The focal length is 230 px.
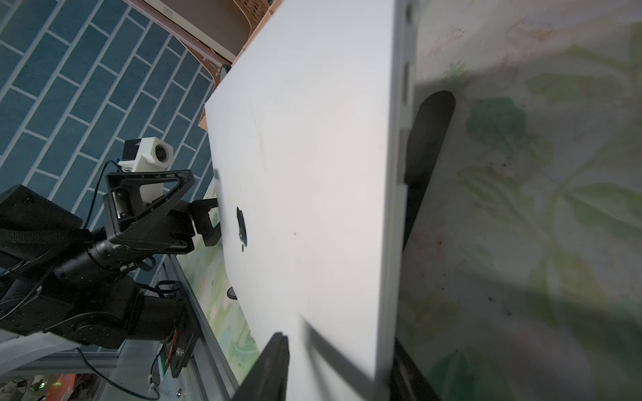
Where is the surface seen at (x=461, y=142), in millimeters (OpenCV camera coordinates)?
(105, -40, 171)

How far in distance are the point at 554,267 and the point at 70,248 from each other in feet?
1.43

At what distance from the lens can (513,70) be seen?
0.17m

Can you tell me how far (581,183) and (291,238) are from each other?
0.15 m

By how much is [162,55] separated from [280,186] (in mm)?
707

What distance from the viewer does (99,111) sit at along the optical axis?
54.1cm

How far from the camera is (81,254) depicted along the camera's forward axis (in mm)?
268

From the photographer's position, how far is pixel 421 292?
0.15 meters

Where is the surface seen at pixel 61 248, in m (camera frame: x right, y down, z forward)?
(-0.292, 0.051, 0.263)

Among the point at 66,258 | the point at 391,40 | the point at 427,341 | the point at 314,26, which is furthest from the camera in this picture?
the point at 66,258

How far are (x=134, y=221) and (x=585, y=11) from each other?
0.39 meters

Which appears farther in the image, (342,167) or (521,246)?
(521,246)

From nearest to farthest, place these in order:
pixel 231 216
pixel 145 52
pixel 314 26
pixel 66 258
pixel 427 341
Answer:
pixel 314 26, pixel 427 341, pixel 231 216, pixel 66 258, pixel 145 52

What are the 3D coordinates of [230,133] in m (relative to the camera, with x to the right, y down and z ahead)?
(-0.081, -0.056, 0.209)

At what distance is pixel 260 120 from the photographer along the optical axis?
0.14m

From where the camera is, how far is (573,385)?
0.09 metres

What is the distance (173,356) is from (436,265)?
1.335 feet

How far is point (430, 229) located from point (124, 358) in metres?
0.77

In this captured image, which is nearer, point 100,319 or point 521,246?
point 521,246

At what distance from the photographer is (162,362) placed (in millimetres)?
390

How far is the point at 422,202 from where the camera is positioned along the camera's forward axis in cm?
17.5

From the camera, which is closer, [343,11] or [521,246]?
[343,11]

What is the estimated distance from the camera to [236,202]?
0.21 metres
